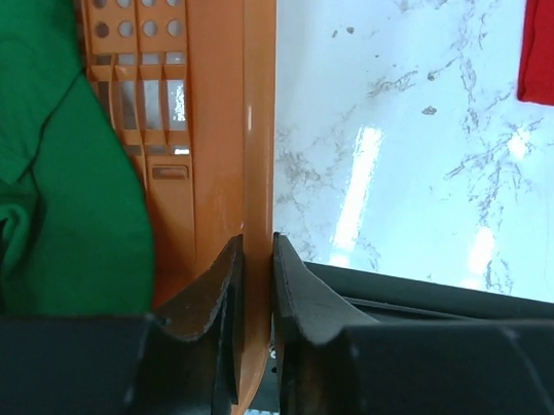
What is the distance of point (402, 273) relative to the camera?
0.348 metres

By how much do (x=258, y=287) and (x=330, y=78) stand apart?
0.214m

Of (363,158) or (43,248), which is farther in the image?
(363,158)

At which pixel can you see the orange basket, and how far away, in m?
(207, 103), 0.218 m

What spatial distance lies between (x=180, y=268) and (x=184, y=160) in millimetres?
70

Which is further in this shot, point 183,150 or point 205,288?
point 183,150

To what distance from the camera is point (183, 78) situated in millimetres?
218

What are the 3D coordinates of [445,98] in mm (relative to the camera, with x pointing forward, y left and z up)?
(308, -128, 84)

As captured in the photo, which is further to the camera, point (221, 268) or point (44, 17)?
point (44, 17)

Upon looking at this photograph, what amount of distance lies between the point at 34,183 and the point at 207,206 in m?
0.119

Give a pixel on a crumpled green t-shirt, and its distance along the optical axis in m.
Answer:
(21, 153), 0.244 m

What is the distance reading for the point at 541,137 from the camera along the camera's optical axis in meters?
0.322

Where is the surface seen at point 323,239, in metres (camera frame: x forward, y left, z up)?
(0.335, -0.038, -0.026)

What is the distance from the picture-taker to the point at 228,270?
0.106 m

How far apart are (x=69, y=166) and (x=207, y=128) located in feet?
0.311

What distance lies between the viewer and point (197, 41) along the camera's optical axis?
0.687 ft

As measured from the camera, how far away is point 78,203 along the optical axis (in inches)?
9.76

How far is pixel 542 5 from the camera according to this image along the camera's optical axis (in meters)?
0.291

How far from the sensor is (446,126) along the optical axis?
0.314 m
